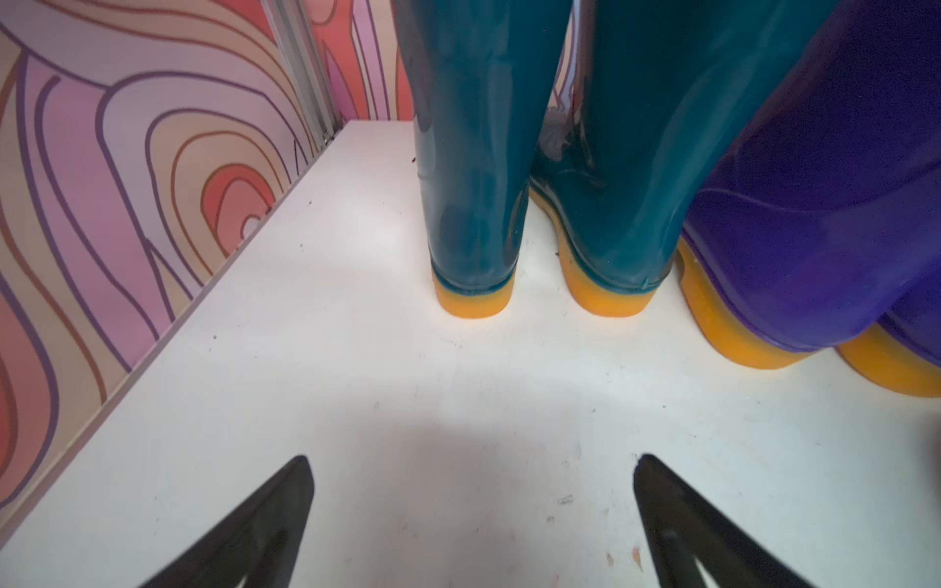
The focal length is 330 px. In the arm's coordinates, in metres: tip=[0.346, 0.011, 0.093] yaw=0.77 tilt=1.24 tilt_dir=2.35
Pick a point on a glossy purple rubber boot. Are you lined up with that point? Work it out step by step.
Glossy purple rubber boot: at (811, 229)
Where the gripper would land if it went straight down: (475, 534)
Offset right in the image ~ 0.156 m
Offset up in the image ~ 0.092 m
Image right, in the arm's axes = (cos(yaw), sin(yaw)) = (cos(0.77), sin(0.77)) = (0.718, 0.696)
Image up, in the arm's axes = (-sin(yaw), cos(yaw)) = (-0.696, 0.718)
Move = offset right * image right + offset up * image up = 0.156 * (0.718, 0.696) + 0.092 * (-0.696, 0.718) = (0.048, 0.175) m
New position = tip + move = (0.346, 0.011) + (0.048, 0.175) = (0.394, 0.186) m
Distance to move = sqrt(0.048**2 + 0.175**2) = 0.181 m
Lined up (within 0.02 m)? 0.181 >= 0.02, so no
